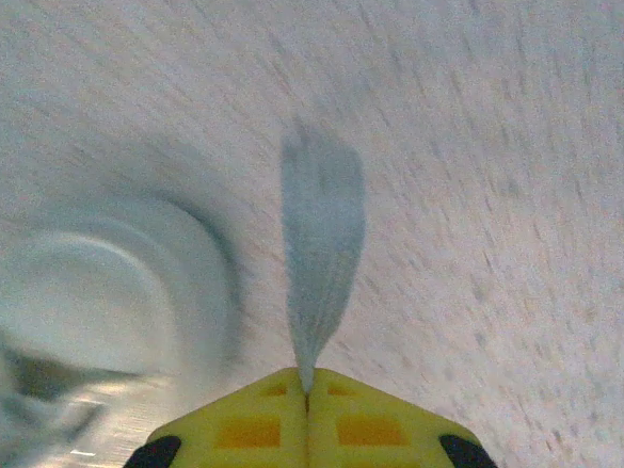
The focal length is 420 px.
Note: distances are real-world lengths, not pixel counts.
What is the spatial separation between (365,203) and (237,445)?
0.382 ft

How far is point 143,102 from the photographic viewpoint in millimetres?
175

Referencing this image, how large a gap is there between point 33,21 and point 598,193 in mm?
245

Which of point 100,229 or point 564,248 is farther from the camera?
point 564,248

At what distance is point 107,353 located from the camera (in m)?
0.128

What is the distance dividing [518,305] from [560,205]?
0.043 m

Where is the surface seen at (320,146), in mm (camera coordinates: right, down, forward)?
(3, -36, 171)

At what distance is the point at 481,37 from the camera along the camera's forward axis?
0.164 metres

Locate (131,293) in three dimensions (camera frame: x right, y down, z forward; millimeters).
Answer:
(-56, 19, 129)

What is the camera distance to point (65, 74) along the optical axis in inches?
6.94

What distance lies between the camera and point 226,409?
0.071 meters

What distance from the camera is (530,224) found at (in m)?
0.167

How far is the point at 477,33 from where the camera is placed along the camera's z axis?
0.164 metres

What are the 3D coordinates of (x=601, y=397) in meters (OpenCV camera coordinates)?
(0.116, 0.066, 0.169)

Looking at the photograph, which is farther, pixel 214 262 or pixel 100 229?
pixel 214 262

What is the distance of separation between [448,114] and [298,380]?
0.127 m

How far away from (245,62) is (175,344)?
114 mm

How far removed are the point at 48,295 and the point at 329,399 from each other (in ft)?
0.337

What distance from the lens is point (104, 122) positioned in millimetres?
176

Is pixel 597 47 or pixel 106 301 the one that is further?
pixel 597 47

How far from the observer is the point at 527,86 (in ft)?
0.538
